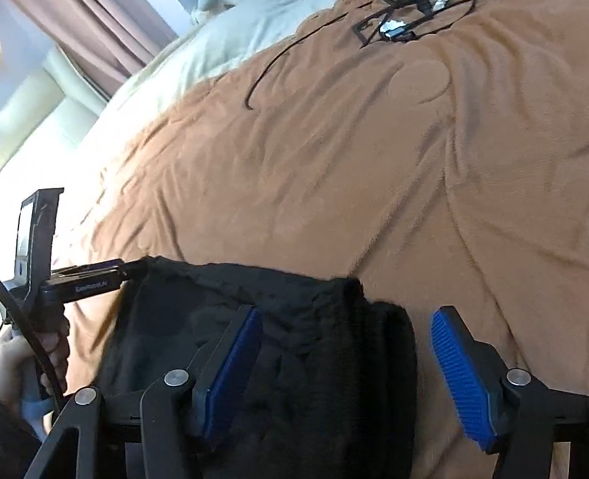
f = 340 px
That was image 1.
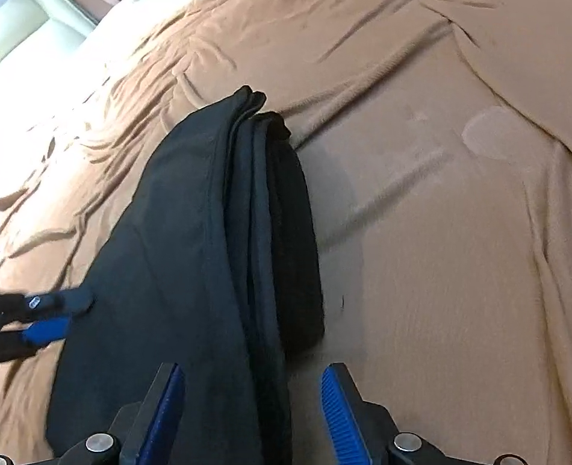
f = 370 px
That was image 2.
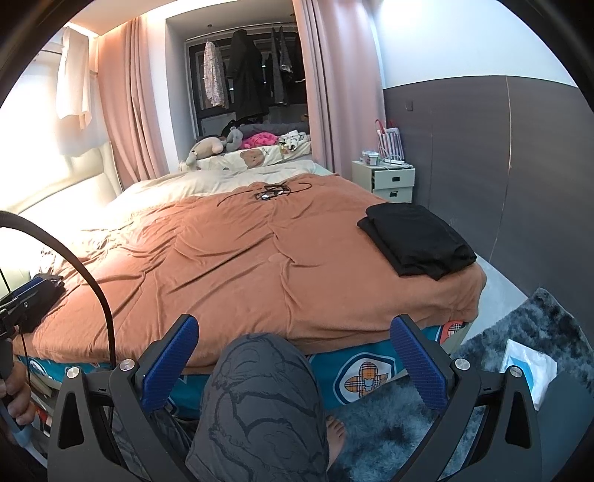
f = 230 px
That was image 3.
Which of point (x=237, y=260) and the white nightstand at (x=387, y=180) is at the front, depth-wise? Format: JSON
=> {"value": "point (x=237, y=260)"}
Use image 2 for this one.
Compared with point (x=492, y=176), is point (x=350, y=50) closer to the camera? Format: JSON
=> {"value": false}
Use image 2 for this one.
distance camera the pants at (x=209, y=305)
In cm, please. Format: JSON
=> {"value_cm": 17.3}
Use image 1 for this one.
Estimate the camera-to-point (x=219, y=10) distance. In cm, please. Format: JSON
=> {"value_cm": 101.9}
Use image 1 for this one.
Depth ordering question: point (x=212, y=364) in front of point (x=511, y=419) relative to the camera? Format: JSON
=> {"value": false}
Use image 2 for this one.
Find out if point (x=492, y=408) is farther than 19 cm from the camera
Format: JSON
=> {"value": false}
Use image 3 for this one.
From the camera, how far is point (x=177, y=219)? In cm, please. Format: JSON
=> {"value_cm": 77.5}
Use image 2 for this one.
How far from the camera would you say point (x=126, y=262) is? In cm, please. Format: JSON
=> {"value_cm": 23.1}
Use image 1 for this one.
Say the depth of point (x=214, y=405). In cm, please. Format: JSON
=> {"value_cm": 7.6}
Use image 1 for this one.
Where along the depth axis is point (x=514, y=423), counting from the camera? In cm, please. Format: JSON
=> {"value_cm": 5.6}
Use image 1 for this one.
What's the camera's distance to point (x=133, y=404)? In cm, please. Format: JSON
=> {"value_cm": 7.5}
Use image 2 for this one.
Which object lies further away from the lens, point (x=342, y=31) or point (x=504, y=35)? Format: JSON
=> {"value": "point (x=342, y=31)"}
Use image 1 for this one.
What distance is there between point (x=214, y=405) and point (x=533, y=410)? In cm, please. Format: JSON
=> {"value_cm": 7.5}
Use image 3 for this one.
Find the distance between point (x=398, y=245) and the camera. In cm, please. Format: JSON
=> {"value_cm": 38.6}
